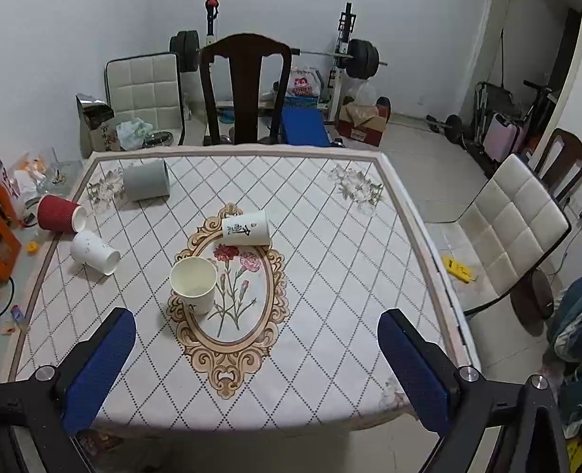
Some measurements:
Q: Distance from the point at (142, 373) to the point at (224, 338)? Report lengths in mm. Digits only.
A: 152
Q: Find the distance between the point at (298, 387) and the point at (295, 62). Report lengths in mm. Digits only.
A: 2411
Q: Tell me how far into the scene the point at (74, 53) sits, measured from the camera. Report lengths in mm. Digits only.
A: 803
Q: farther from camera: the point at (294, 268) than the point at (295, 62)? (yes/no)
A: No
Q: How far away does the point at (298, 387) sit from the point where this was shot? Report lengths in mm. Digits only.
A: 420
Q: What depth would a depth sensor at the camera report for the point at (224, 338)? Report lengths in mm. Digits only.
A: 459
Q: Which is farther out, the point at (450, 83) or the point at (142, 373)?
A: point at (450, 83)
